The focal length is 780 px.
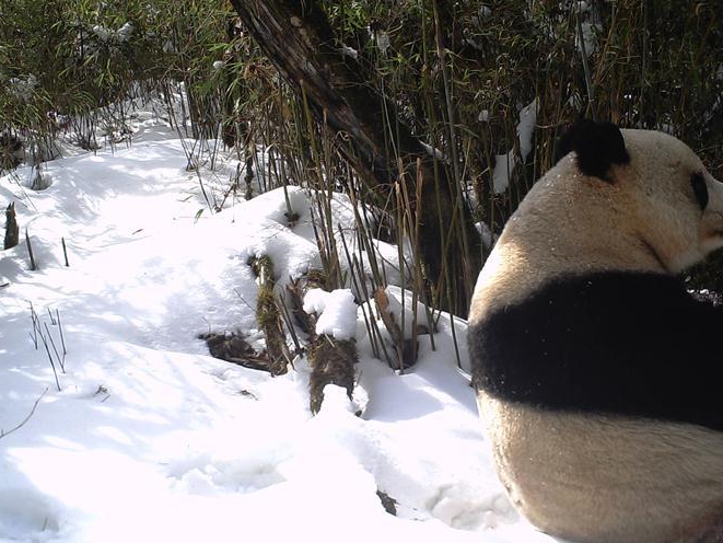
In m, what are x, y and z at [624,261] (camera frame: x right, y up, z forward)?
(0.72, 0.03, 2.11)

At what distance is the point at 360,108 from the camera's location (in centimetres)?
314

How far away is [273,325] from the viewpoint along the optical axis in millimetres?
3498

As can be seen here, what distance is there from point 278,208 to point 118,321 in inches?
40.1

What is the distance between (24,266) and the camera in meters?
4.54

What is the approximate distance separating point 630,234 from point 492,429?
2.20ft

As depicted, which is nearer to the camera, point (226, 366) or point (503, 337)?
point (503, 337)

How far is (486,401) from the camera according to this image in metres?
2.15

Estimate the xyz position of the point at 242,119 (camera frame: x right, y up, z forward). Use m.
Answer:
(-0.67, 0.85, 4.37)

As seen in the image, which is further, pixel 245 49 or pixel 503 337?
pixel 245 49

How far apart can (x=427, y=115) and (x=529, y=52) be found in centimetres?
47

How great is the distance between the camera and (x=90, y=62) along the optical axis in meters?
7.11

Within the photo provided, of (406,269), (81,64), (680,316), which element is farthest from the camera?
(81,64)

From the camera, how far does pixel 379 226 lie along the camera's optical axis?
386 cm

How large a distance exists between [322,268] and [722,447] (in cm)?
208

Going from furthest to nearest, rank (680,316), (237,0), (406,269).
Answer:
(406,269), (237,0), (680,316)

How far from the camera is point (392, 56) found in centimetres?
306

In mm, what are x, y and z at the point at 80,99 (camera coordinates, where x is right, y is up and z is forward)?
(-2549, 1563, 7063)

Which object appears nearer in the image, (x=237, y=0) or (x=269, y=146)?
(x=237, y=0)

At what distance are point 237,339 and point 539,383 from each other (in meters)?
1.91

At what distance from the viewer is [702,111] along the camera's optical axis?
2.94m

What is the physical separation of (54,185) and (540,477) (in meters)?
5.02

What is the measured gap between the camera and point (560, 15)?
118 inches
